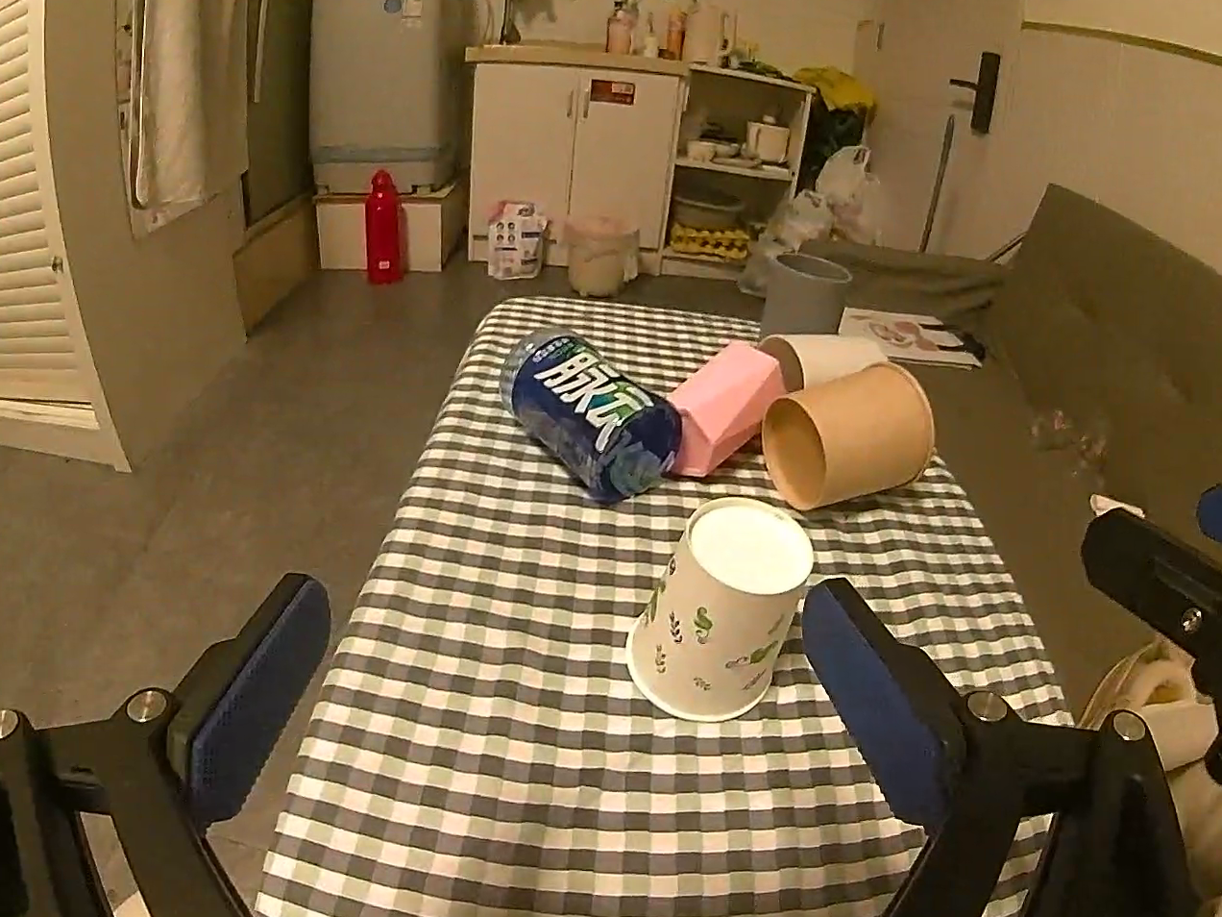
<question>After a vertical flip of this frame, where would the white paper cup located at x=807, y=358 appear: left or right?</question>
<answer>right</answer>
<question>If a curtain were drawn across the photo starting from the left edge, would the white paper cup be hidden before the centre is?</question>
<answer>no</answer>
